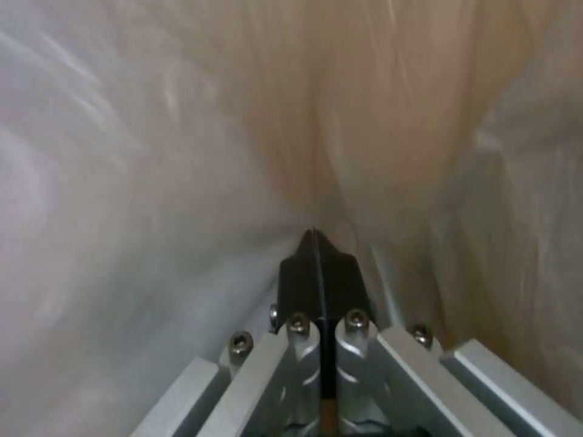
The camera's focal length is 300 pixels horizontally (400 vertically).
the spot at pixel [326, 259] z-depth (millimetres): 125
